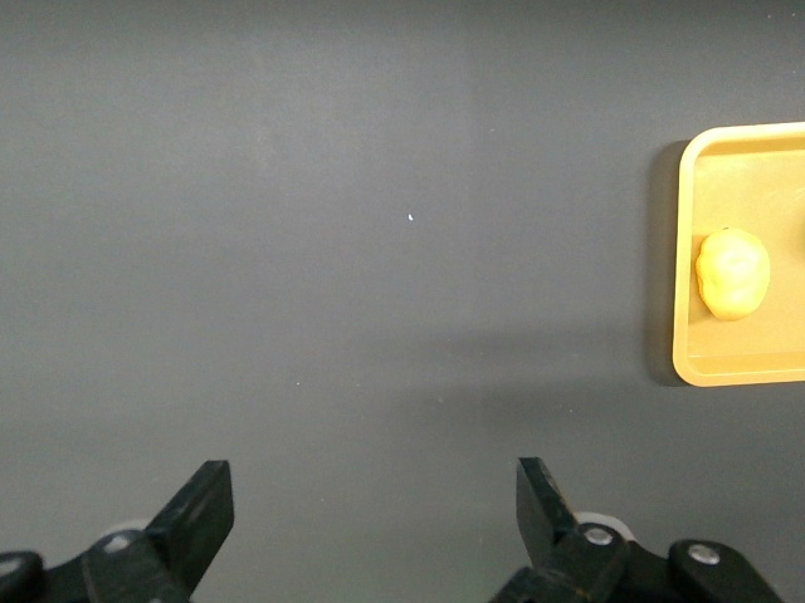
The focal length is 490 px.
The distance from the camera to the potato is 46 cm.
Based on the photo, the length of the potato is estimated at 9 cm.
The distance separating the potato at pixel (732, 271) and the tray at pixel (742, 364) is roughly 13 cm.
